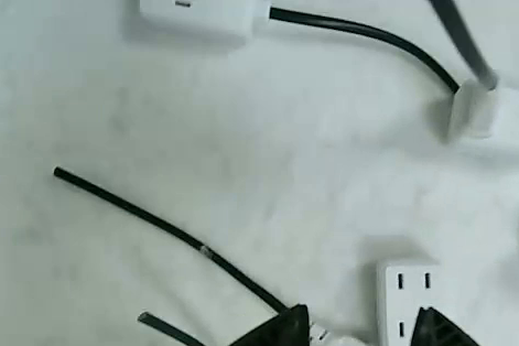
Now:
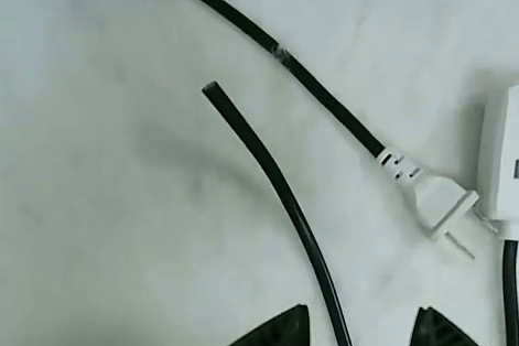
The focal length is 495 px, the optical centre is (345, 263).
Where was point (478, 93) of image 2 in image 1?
[371, 260]
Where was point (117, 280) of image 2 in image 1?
out of view
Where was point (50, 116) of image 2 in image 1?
[23, 324]
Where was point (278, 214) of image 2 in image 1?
out of view
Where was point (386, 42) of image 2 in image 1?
[290, 229]
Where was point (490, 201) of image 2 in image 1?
out of view
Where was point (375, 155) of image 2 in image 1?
hidden
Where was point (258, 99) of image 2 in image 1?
[191, 288]
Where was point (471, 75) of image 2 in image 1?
[362, 246]
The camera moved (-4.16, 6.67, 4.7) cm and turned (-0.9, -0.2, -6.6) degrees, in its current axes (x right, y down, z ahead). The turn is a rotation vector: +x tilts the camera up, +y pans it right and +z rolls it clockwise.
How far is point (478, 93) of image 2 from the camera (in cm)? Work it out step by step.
Same point in image 1: (371, 260)
Lens distortion: small
Corrected for the turn = (371, 260) rotated by (0.9, 0.2, 6.6) degrees = (373, 255)
Disparity in y = 255 - 93 = 162 px
Pixels from centre = 255 - 263 = -8 px
Depth = (focal length * move down - pixels from centre * move ahead) / disparity = (495 * 6.67 - (-8) * 4.7) / 162 = (3301.65 - (-37.6)) / 162 = 3339.25 / 162 = 20.6 cm
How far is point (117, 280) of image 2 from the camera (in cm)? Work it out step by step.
Same point in image 1: out of view, so can't triangulate
Depth: about 20.2 cm
